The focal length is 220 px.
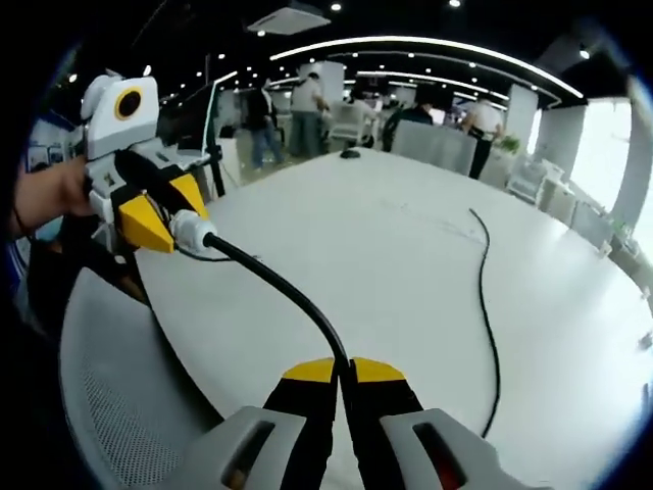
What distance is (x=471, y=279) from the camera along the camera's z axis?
1.165 feet

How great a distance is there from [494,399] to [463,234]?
0.398 meters

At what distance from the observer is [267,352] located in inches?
9.82

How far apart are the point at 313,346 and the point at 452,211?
0.541 metres

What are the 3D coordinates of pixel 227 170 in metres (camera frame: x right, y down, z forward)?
(-1.028, -0.781, 1.734)

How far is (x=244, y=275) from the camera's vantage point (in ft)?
1.167

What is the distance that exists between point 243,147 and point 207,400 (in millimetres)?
5003

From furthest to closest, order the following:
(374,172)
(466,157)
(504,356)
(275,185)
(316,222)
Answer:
(466,157), (374,172), (275,185), (316,222), (504,356)

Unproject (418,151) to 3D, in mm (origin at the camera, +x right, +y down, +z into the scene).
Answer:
(434, -542, 992)

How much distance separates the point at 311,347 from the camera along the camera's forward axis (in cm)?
26.0

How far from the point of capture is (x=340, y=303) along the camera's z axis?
1.039 ft

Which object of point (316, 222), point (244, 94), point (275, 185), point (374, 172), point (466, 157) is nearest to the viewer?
point (316, 222)

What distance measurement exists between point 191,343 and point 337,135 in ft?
10.261

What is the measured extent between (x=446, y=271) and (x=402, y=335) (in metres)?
0.172

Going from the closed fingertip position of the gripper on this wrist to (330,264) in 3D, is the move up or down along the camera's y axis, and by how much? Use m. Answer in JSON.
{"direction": "up", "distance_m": 0.043}

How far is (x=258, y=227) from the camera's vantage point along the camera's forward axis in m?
0.475

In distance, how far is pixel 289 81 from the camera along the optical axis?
13.895 feet

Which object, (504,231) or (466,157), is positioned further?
(466,157)

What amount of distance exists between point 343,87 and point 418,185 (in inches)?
213.63

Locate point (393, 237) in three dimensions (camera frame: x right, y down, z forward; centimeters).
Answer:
(12.1, -3.6, 45.1)

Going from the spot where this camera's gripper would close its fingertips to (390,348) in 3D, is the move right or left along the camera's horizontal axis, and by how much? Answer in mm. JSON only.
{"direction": "right", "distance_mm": 66}

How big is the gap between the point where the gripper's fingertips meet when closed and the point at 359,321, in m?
0.173

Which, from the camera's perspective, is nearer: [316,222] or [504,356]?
[504,356]

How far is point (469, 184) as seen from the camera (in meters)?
0.796

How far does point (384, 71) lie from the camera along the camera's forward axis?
12.832ft

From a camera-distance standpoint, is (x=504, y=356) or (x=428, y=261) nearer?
(x=504, y=356)

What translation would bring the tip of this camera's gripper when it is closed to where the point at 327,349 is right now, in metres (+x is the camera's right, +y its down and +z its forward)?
(-0.016, 0.060, 0.132)
